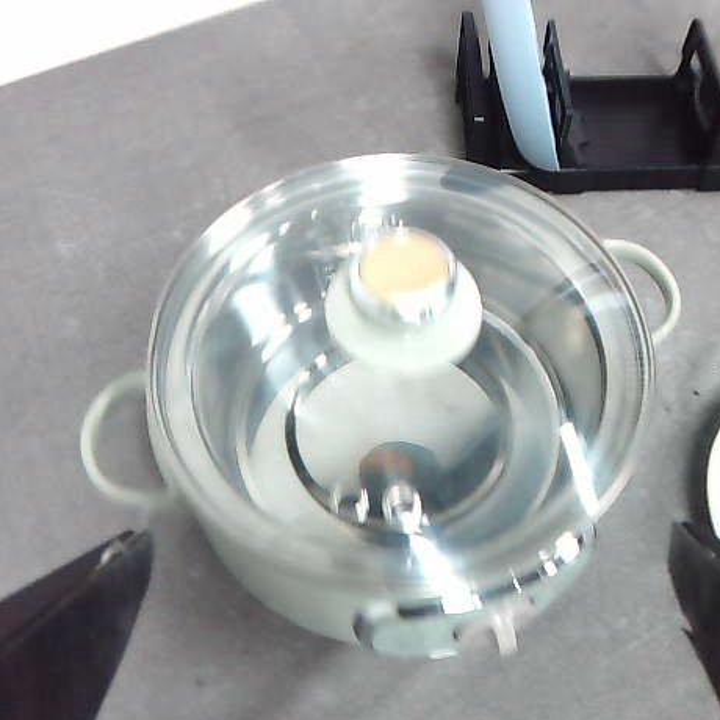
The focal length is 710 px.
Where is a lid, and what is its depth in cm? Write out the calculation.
Pixel: (401, 352)
Opposite edges: (154, 331), (643, 405)
Span in pixels = √((643 - 154)² + (405 - 331)²) = 495 px
True span ≈ 23.9 cm
Distance = focal length · true span / span in pixels = 710 · 23.9 / 495 = 34.3 cm
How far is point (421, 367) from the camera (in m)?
0.313
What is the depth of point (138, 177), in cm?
58.1
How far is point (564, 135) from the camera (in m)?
0.557
